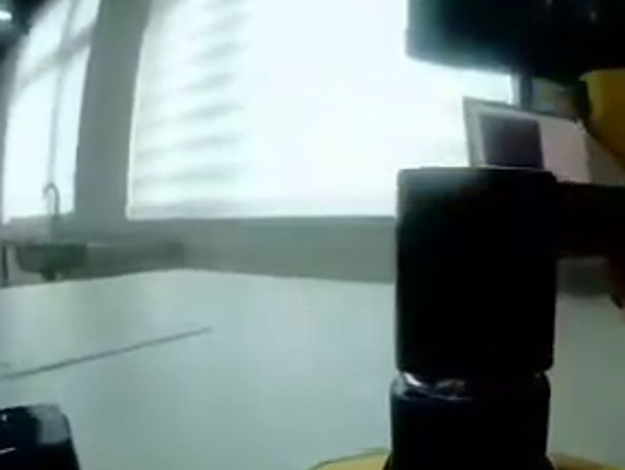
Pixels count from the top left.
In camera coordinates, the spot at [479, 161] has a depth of 34.4 in.
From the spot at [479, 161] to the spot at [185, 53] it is 63.0 in.
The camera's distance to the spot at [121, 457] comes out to 8.6 in.
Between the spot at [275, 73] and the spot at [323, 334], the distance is 53.7 in.
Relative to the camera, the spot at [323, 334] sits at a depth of 19.7 in.
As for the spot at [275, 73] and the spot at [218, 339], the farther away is the spot at [275, 73].
